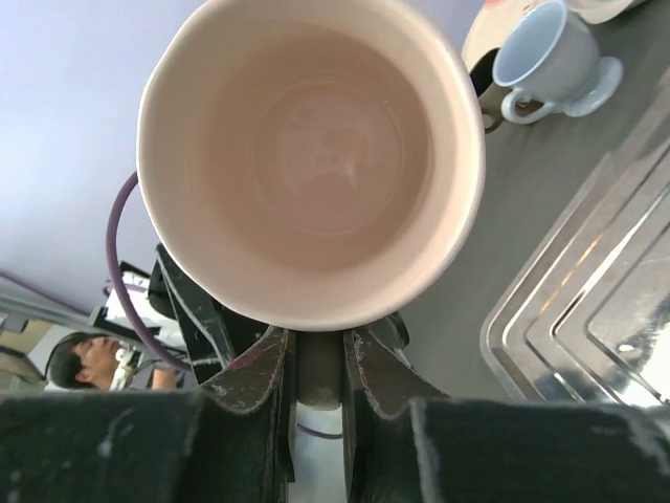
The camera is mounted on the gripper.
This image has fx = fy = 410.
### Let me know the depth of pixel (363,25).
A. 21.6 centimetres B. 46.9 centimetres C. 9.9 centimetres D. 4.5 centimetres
C.

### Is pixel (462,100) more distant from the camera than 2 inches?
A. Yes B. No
A.

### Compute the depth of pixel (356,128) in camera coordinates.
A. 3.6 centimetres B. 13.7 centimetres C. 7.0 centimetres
B.

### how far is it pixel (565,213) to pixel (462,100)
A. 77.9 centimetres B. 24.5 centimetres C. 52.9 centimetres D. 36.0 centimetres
D.

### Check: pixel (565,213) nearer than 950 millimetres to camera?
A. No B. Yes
B.

